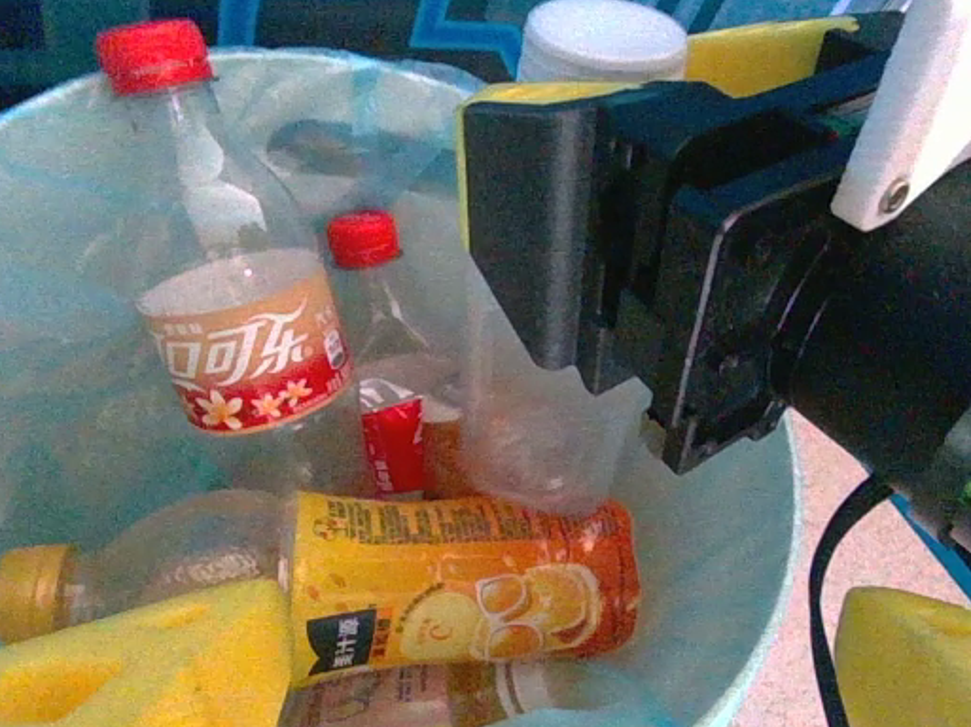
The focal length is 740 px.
Suppose a robot labels objects in order along a horizontal pass, and the smaller red-capped bottle at pixel (377, 354) gets an earlier label than the red-capped cola bottle at pixel (229, 337). Did it start at the left or right? Format: JSON
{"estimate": "right"}
Measuring horizontal pixel position from the image's left edge, is the orange-label bottle at pixel (457, 591) farther from that edge than the red-capped cola bottle at pixel (229, 337)? Format: JSON
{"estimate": "yes"}
